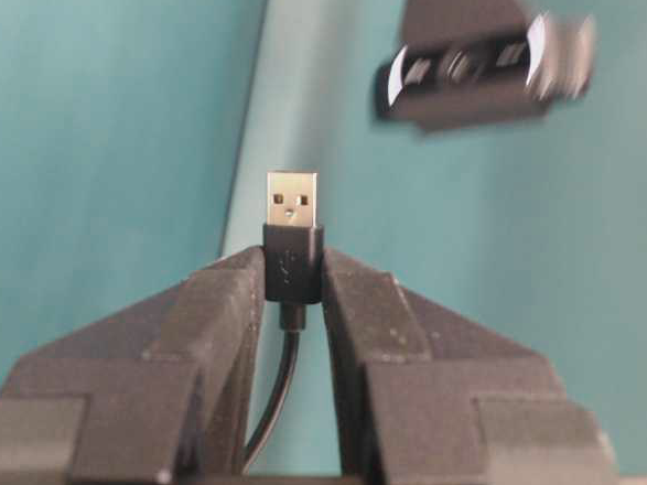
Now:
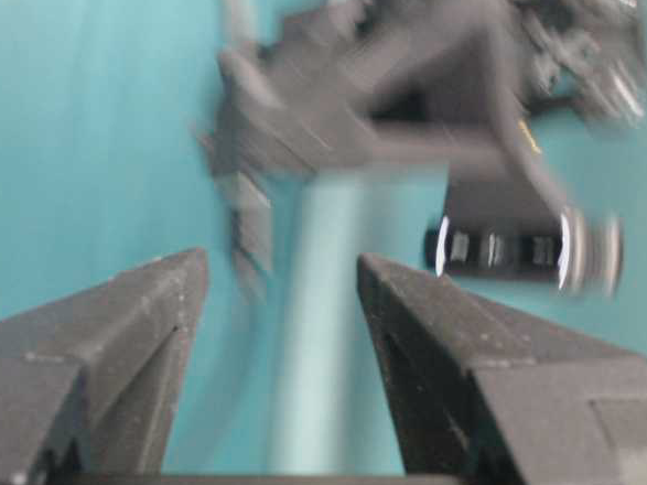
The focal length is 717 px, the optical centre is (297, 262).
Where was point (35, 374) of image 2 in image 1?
on the gripper
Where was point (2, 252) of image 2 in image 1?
out of view
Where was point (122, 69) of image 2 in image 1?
out of view
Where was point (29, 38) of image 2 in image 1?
out of view
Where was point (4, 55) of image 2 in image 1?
out of view
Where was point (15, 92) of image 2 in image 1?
out of view
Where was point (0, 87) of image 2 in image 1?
out of view
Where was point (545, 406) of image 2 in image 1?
on the gripper
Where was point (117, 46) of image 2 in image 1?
out of view
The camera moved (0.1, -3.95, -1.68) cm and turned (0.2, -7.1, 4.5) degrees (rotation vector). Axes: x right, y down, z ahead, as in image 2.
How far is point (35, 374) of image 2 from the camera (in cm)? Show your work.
Same point in image 1: it moves with the camera, so can't triangulate
Depth ≈ 7.5 cm
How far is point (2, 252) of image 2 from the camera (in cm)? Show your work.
Same point in image 1: out of view, so can't triangulate
Depth ≈ 33.3 cm
